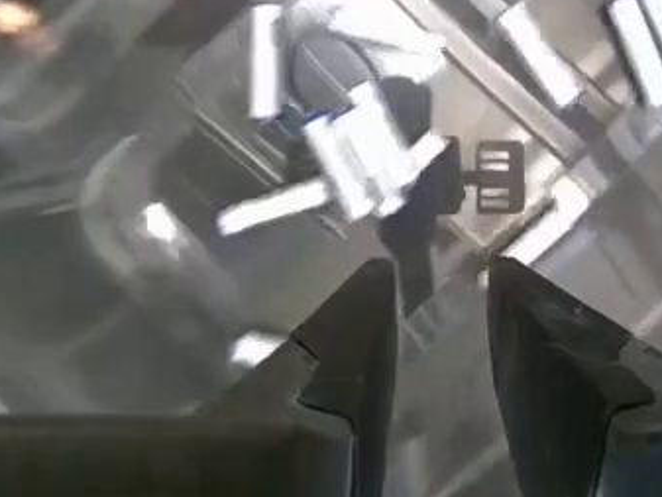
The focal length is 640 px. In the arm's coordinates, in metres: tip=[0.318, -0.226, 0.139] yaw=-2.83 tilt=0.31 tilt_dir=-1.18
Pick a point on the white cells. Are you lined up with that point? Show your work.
White cells: pixel (366, 160)
Where the gripper would land: (411, 207)
Gap right in the picture ≈ -0.017 m
Gap up in the picture ≈ 0.019 m
Picture right, in the arm's axes = (cos(yaw), sin(yaw)) = (cos(-2.83), sin(-2.83)) = (-0.952, -0.307)
Picture up, in the arm's axes = (-sin(yaw), cos(yaw)) = (0.307, -0.952)
Move = gap right × picture right + gap up × picture up = -0.017 × (-0.952, -0.307) + 0.019 × (0.307, -0.952) = (0.022, -0.013) m
Target = tip + move = (0.318, -0.226) + (0.022, -0.013) = (0.340, -0.239) m
Distance to move = √(0.022² + (-0.013)²) = 0.026 m
Lined up (within 0.02 m)? 0.026 ≥ 0.02, so no
